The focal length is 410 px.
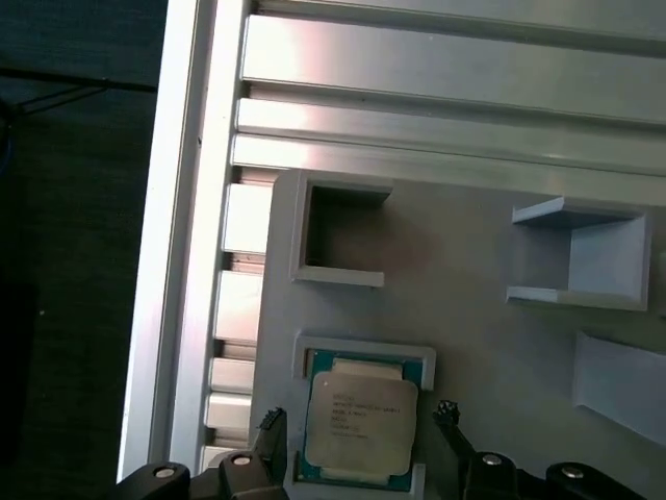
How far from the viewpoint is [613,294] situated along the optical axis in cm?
15.1

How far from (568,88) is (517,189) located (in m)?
0.053

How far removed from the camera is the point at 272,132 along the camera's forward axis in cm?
19.1

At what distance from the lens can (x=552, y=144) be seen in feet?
0.626

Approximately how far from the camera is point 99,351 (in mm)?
997

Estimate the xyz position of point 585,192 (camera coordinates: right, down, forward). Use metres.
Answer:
(0.118, -0.030, 0.190)

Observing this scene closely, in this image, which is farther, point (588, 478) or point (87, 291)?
point (87, 291)

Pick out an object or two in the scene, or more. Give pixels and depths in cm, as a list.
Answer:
- grey fixture [488,355]: 18.2 cm

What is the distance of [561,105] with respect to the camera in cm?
19.0

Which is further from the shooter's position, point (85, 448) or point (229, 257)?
point (85, 448)

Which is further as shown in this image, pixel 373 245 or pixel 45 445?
pixel 45 445

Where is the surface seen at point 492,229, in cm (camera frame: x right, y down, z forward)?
(7.2, -1.2, 18.3)

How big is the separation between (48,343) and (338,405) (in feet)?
3.607

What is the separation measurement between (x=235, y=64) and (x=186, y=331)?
0.125 m

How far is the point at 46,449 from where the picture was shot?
39.03 inches

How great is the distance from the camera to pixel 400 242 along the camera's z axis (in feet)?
0.600

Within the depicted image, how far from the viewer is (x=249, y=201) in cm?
18.9

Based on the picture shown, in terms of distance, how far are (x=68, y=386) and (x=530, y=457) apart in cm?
111.8
